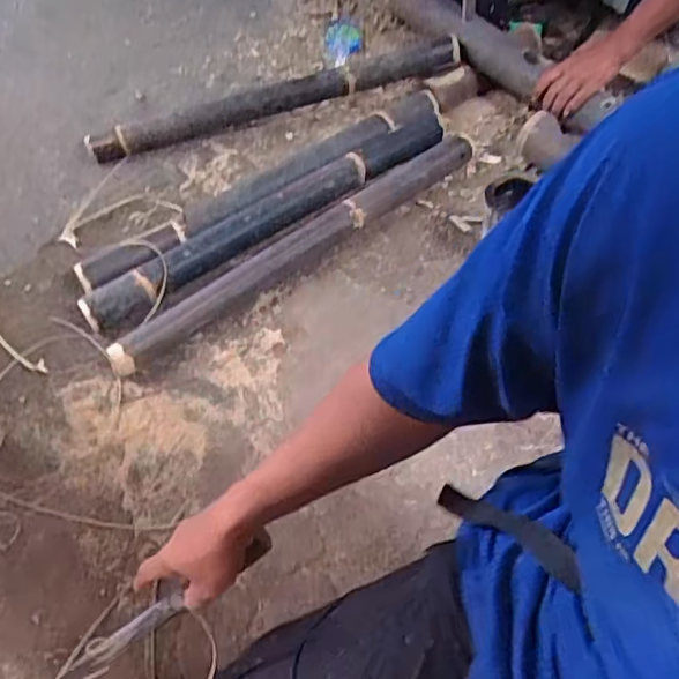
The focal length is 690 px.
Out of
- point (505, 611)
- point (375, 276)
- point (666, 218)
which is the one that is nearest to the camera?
point (666, 218)

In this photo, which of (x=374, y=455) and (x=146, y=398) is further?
(x=146, y=398)

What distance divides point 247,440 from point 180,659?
0.30 m

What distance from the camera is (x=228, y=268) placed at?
1.18 metres

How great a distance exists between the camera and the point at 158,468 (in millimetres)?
993

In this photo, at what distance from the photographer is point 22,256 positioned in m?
1.25

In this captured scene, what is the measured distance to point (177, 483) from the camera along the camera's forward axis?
976mm

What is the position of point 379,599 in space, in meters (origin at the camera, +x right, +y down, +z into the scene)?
(0.036, 0.234, 0.617)

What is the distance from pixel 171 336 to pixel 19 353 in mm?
260

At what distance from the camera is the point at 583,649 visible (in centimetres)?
45.4

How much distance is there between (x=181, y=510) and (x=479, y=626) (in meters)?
0.54

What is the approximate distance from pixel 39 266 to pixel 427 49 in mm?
895

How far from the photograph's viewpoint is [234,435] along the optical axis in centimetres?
101.9

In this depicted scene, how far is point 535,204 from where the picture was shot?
340 mm

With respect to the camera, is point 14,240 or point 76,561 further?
point 14,240

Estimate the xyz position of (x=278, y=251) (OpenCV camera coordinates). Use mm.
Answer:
(-104, -152, 1180)

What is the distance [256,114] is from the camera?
4.618 feet

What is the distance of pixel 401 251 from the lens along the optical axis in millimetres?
1213

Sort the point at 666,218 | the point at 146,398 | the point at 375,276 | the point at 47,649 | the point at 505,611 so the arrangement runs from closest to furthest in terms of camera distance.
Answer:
the point at 666,218 < the point at 505,611 < the point at 47,649 < the point at 146,398 < the point at 375,276

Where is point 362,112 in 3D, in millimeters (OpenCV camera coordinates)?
(48, -480, 1453)

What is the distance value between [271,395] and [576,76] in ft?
2.69

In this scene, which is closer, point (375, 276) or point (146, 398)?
point (146, 398)

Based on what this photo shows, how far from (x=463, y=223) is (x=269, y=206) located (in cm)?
34.8
